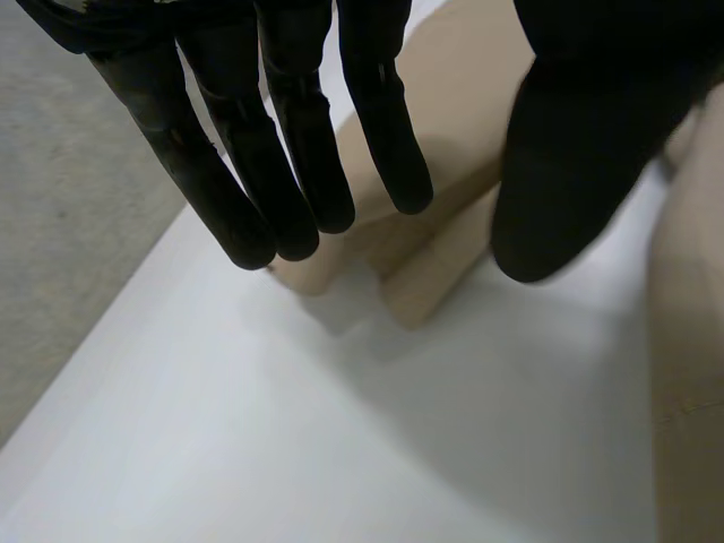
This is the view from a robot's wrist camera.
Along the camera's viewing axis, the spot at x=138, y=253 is 56.1 centimeters out.
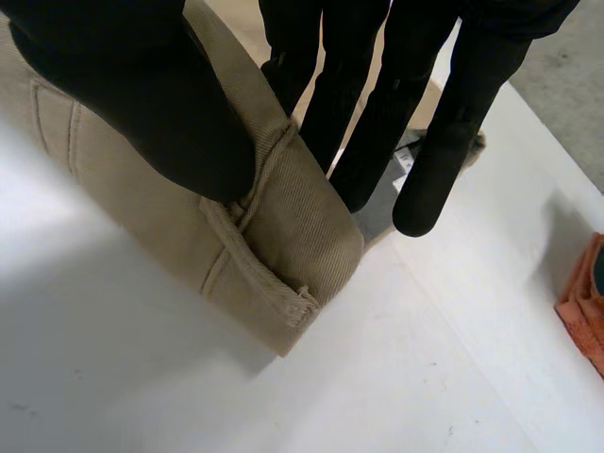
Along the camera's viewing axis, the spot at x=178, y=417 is 13.6 centimeters out.
